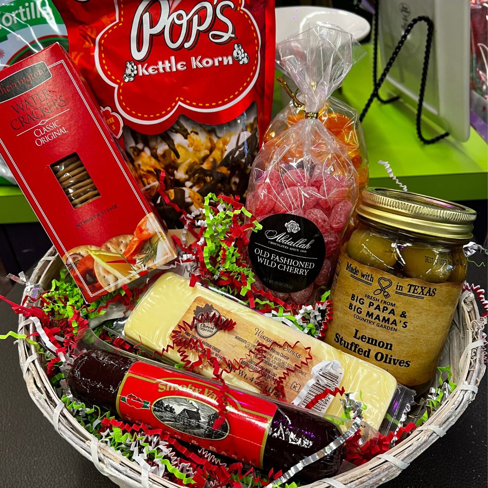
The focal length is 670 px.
How much is the distance from the gold metal jar lid @ (x=416, y=213) to the block of cheese @ (x=252, y=349)? About 0.13 metres apart.
Say the depth of the block of cheese @ (x=252, y=349). I'd say 0.41 metres.
Work out how far the glass jar @ (x=400, y=281) is from the camera's viewpoint. 0.40 metres from the camera.
Depth estimate for the point at (x=94, y=208), please. Looks like 0.43 metres.
what is distance of the gold metal jar lid @ (x=416, y=213) to the camera The camera is 0.38 metres from the gold metal jar lid @ (x=416, y=213).
What's the depth of the point at (x=287, y=322) in this frame? I'd say 0.43 metres.
Depth ordering question: the point at (x=168, y=190) in front of the point at (x=140, y=382) relative to the camera? nope
